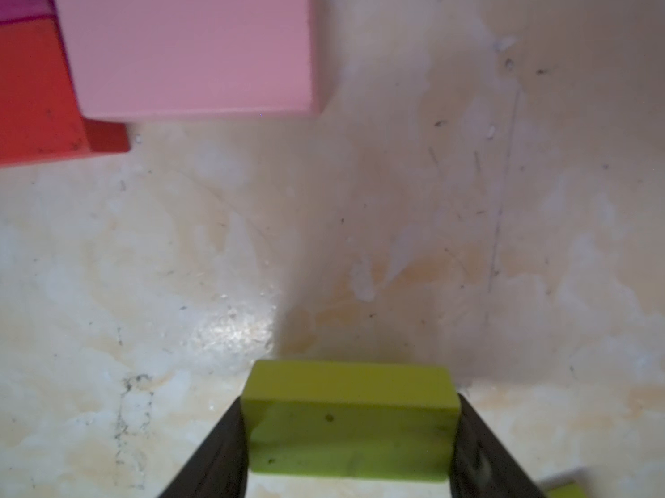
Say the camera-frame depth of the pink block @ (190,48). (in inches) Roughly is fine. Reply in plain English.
The pink block @ (190,48) sits 3 inches from the camera.

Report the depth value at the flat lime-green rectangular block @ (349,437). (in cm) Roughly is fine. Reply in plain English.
From the lens, the flat lime-green rectangular block @ (349,437) is about 9 centimeters away.

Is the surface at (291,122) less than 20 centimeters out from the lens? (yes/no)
yes

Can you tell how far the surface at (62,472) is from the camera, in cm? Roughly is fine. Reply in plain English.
Measured from the camera, the surface at (62,472) is 13 centimeters away.

